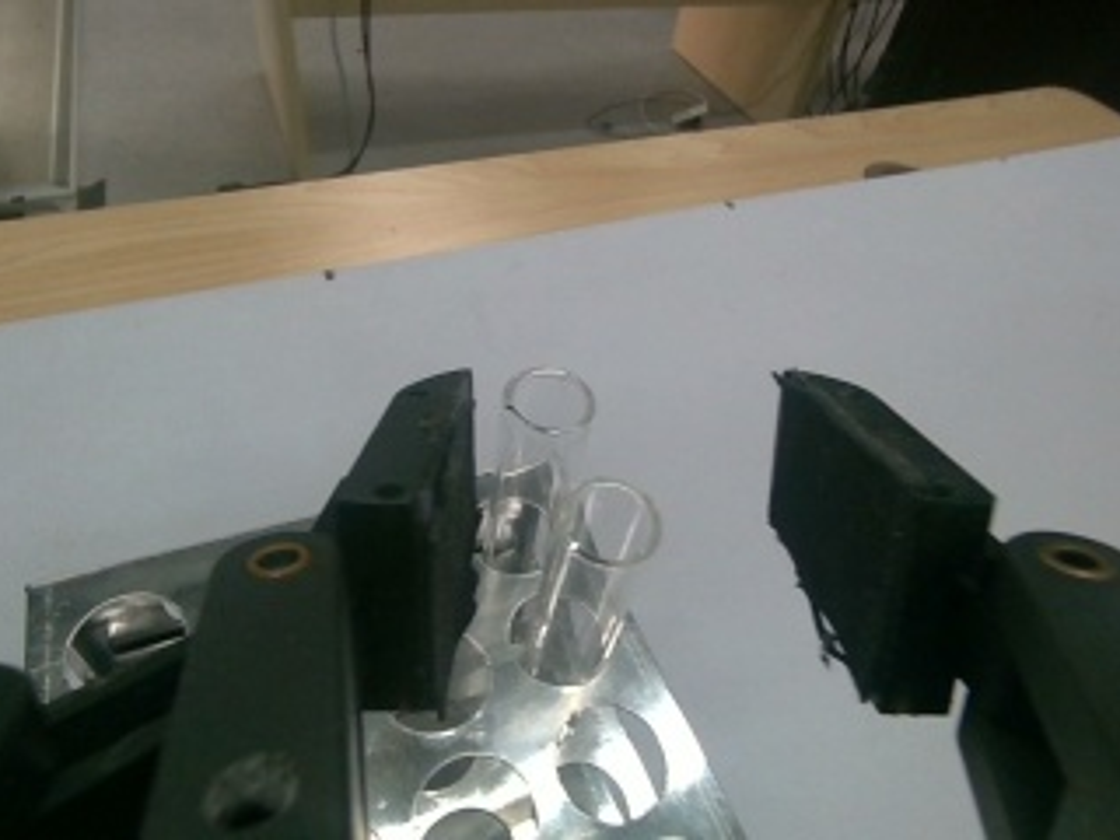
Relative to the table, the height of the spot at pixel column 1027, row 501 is 0 millimetres.
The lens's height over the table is 203 millimetres.
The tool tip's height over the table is 120 millimetres.
